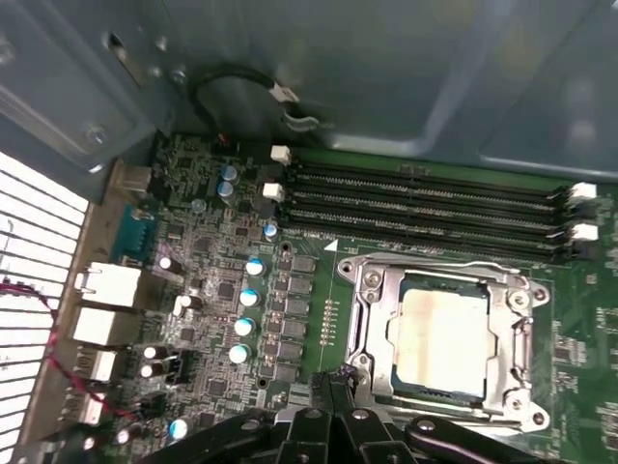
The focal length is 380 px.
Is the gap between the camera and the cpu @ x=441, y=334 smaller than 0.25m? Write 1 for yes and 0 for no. 1
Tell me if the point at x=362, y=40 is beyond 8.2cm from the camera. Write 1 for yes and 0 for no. 1
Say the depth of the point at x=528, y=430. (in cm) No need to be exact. 17
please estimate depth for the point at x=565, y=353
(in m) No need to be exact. 0.18
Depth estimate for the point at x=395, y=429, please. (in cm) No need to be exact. 10
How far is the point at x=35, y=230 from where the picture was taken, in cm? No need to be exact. 14
